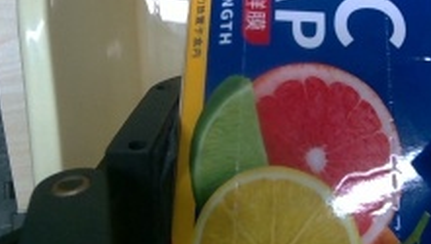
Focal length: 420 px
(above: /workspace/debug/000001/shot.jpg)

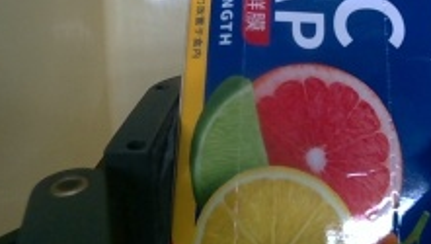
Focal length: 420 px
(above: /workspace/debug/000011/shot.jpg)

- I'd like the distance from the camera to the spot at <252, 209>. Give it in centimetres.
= 8.1
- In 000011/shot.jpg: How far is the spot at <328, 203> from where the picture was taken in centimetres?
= 7.9
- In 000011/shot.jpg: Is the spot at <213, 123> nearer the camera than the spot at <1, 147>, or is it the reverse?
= spot at <213, 123>
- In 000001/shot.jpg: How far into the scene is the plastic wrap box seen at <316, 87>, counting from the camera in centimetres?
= 8.4
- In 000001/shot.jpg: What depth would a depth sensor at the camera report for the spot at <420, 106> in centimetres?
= 8.2
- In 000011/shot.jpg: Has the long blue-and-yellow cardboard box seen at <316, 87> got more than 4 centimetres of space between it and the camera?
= Yes.
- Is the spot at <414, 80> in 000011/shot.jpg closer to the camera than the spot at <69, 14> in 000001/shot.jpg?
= Yes.
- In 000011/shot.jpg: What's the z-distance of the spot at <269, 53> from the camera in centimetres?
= 8.5
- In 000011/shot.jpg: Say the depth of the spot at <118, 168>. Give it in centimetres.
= 7.6
